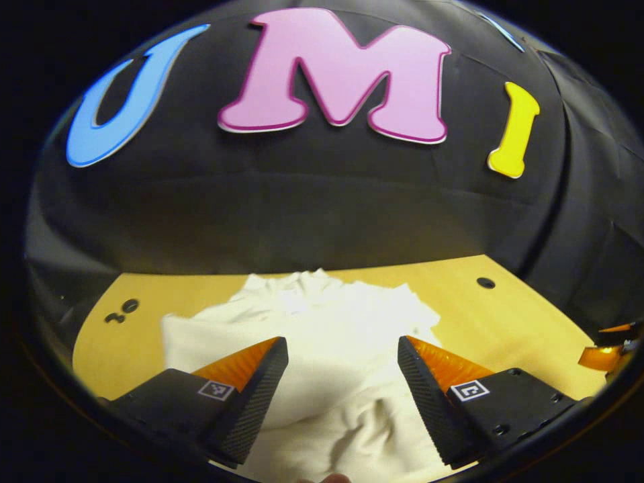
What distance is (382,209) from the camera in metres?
0.369

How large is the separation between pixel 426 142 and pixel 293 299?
0.396 meters

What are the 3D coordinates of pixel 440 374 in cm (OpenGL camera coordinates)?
(5.6, -7.5, -7.5)

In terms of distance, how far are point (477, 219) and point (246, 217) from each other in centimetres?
50.6

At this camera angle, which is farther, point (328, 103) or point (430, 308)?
point (430, 308)

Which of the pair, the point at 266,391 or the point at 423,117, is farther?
the point at 423,117

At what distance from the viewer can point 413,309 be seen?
0.346 m

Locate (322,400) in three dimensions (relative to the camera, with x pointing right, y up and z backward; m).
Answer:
(-0.006, -0.220, -0.196)

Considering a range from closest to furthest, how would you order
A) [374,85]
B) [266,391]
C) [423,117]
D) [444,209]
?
[266,391], [374,85], [423,117], [444,209]

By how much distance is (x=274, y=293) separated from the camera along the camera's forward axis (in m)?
0.405

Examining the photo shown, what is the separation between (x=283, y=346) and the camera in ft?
0.415

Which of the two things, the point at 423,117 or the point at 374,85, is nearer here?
the point at 374,85

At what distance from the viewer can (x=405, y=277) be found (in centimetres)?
44.7

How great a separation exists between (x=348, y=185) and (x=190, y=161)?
10.14 inches

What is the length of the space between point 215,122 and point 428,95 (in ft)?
1.066

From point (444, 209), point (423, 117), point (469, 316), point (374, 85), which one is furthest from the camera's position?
point (444, 209)

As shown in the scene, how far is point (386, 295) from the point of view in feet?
1.269

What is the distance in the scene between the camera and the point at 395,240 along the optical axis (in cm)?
42.5

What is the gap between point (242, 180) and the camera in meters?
0.301

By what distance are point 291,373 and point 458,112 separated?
539 mm

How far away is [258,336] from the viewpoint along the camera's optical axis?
295 mm

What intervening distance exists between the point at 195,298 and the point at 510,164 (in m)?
0.779

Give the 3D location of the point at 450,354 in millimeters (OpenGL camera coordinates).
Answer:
(73, -75, -92)
